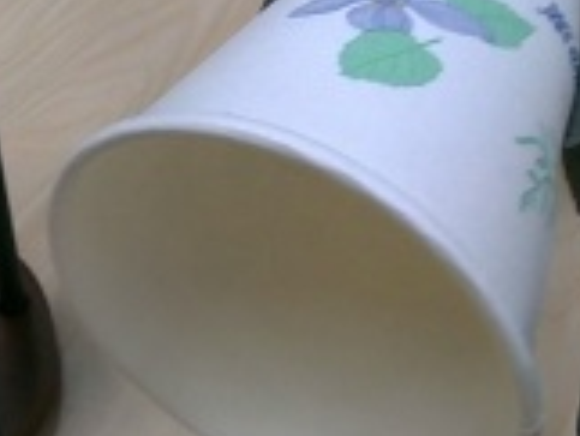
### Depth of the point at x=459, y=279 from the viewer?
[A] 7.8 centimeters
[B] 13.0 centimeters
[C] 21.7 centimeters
A

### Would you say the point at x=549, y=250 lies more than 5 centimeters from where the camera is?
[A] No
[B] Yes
B

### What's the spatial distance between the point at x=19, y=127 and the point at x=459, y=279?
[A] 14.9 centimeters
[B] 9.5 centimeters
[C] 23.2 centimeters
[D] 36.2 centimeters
C

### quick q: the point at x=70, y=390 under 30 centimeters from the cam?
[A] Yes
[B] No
A

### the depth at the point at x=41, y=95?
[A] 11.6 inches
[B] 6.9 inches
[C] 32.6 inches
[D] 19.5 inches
A

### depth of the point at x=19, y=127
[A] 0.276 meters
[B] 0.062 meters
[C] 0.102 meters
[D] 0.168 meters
A

